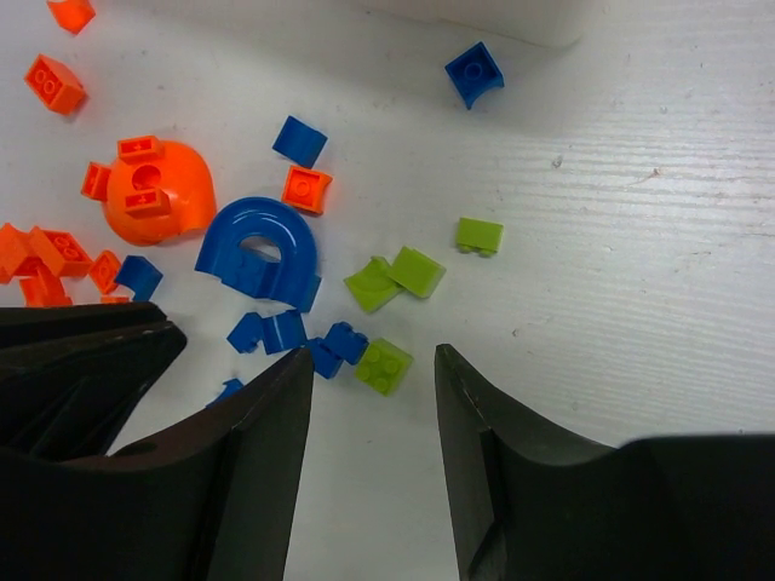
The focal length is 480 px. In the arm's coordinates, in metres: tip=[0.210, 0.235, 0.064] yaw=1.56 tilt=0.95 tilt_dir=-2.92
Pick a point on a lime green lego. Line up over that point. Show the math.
Lime green lego: at (383, 366)
Where the gripper would land: (411, 346)
Gap right in the image ≈ -0.009 m
Gap up in the image ≈ -0.007 m
Image right, in the arm's axes = (cos(yaw), sin(yaw)) = (cos(1.56), sin(1.56)) = (0.011, 1.000)
Image up, in the arm's axes = (-sin(yaw), cos(yaw)) = (-1.000, 0.011)
Move = gap right × image right + gap up × image up = -0.009 × (0.011, 1.000) + (-0.007) × (-1.000, 0.011) = (0.007, -0.009) m
Goal = tip + move = (0.210, 0.235) + (0.007, -0.009) = (0.217, 0.226) m
Length of the move = √(0.007² + (-0.009)²) = 0.011 m
Lined up before moving (within 0.02 m)? 0.011 < 0.02, so yes
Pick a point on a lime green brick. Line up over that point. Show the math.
Lime green brick: at (369, 285)
Where the gripper would land: (411, 346)
Gap right in the image ≈ -0.013 m
Gap up in the image ≈ 0.024 m
Image right, in the arm's axes = (cos(yaw), sin(yaw)) = (cos(1.56), sin(1.56)) = (0.011, 1.000)
Image up, in the arm's axes = (-sin(yaw), cos(yaw)) = (-1.000, 0.011)
Move = gap right × image right + gap up × image up = -0.013 × (0.011, 1.000) + 0.024 × (-1.000, 0.011) = (-0.024, -0.013) m
Goal = tip + move = (0.210, 0.235) + (-0.024, -0.013) = (0.186, 0.222) m
Length of the move = √((-0.024)² + (-0.013)²) = 0.027 m
Lined up before moving (within 0.02 m)? 0.027 ≥ 0.02, so no
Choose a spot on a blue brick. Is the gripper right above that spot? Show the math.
Blue brick: at (299, 142)
Where the gripper would land: (411, 346)
Gap right in the image ≈ -0.043 m
Gap up in the image ≈ 0.084 m
Image right, in the arm's axes = (cos(yaw), sin(yaw)) = (cos(1.56), sin(1.56)) = (0.011, 1.000)
Image up, in the arm's axes = (-sin(yaw), cos(yaw)) = (-1.000, 0.011)
Move = gap right × image right + gap up × image up = -0.043 × (0.011, 1.000) + 0.084 × (-1.000, 0.011) = (-0.084, -0.042) m
Goal = tip + move = (0.210, 0.235) + (-0.084, -0.042) = (0.126, 0.193) m
Length of the move = √((-0.084)² + (-0.042)²) = 0.094 m
Lined up (within 0.02 m)? 0.094 ≥ 0.02, so no
